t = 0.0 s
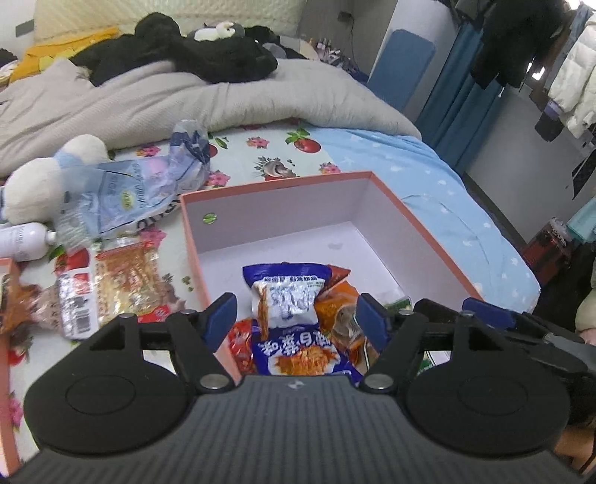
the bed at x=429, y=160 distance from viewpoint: 0.778 m
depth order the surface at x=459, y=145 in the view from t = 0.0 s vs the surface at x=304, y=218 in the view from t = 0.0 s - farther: The surface at x=459, y=145 in the view from t = 0.0 s
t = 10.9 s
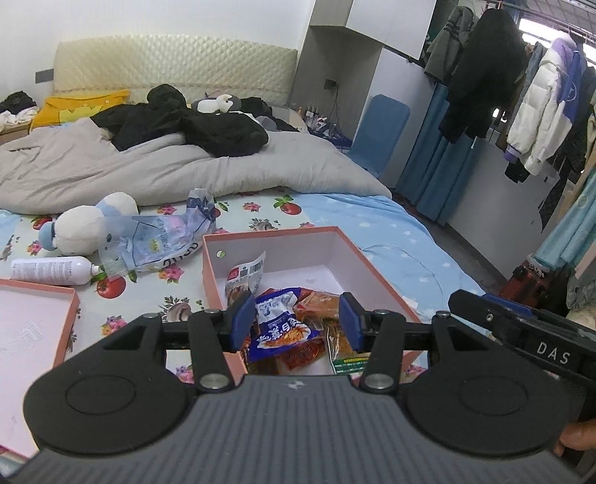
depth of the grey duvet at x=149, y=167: 0.700 m
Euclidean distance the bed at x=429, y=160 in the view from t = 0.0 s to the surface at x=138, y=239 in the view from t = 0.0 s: 0.798 m
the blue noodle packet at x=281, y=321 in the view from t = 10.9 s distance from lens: 0.447 m
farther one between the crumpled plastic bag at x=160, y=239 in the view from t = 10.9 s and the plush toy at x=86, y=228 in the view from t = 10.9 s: The crumpled plastic bag
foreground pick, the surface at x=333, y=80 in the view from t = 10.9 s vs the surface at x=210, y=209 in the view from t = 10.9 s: The surface at x=210, y=209 in the view from t = 10.9 s
